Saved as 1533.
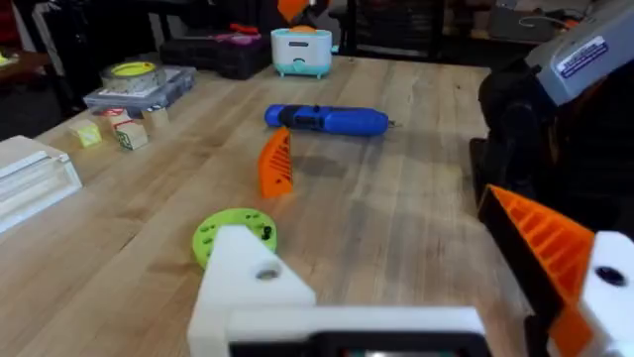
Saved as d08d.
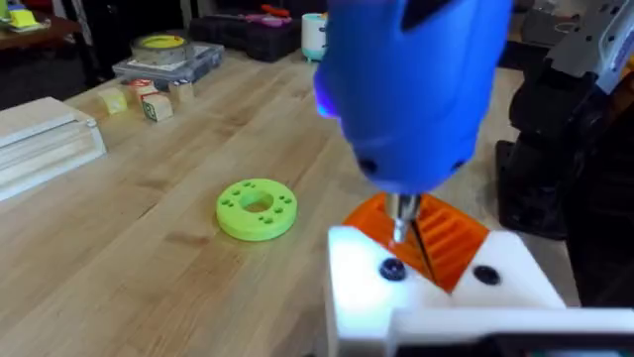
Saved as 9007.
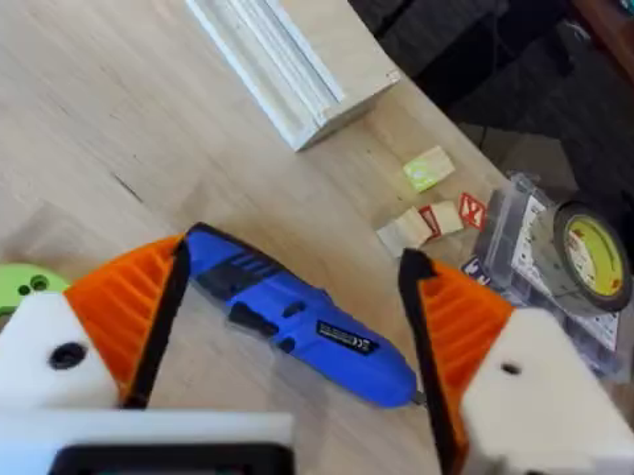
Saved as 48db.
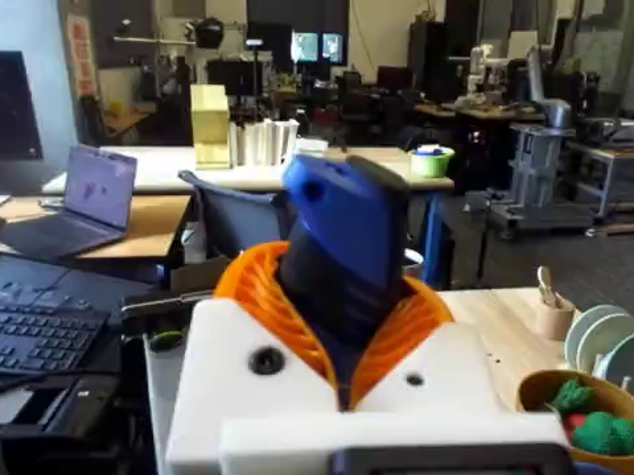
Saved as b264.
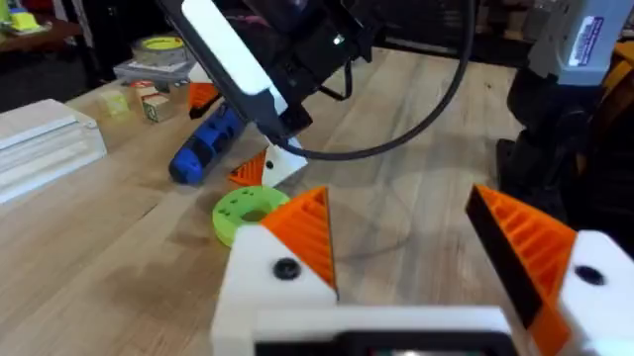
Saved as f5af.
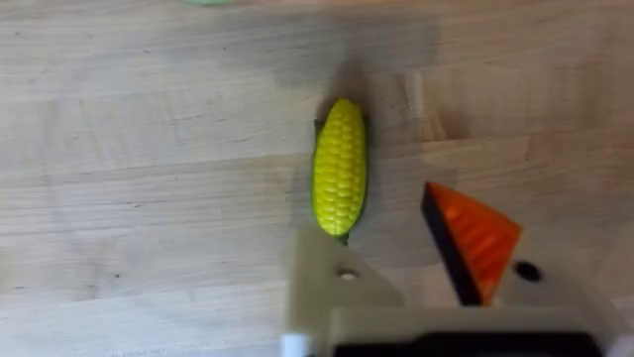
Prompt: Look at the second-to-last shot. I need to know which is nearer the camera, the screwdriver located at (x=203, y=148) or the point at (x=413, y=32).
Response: screwdriver located at (x=203, y=148)

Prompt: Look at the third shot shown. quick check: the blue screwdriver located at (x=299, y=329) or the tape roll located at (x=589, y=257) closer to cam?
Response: blue screwdriver

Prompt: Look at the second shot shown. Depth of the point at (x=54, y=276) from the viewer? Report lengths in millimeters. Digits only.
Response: 333

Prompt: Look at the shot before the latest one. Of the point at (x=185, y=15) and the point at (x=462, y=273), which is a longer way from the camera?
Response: point at (x=462, y=273)

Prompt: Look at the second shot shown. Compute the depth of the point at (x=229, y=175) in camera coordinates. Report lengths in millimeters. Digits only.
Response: 468

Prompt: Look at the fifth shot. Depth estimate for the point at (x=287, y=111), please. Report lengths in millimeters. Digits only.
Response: 395

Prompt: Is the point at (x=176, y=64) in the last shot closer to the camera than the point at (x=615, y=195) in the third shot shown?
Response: yes

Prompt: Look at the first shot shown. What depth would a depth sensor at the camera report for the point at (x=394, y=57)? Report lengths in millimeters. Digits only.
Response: 1719

